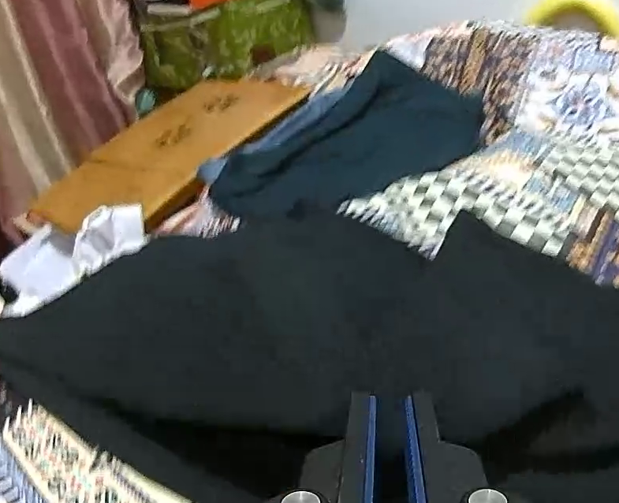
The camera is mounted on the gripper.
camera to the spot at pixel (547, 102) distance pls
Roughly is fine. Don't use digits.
two feet
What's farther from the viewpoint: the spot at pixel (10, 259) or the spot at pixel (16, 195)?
the spot at pixel (16, 195)
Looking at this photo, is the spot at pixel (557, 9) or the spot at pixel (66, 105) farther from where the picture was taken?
the spot at pixel (66, 105)
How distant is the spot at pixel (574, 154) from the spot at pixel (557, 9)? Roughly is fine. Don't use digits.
four feet
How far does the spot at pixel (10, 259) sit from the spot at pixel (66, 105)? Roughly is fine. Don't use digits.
three feet
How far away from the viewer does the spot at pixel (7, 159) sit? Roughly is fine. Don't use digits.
five feet
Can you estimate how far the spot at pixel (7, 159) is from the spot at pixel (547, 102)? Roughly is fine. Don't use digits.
five feet
